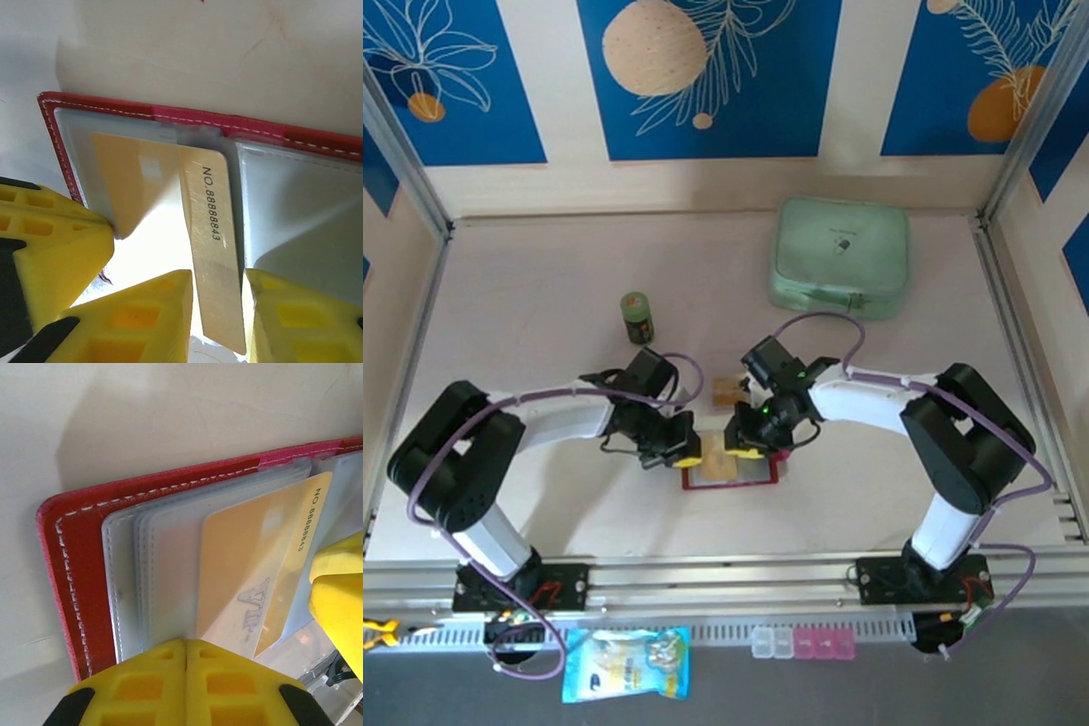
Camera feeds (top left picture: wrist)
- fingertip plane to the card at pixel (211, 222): 0.009 metres
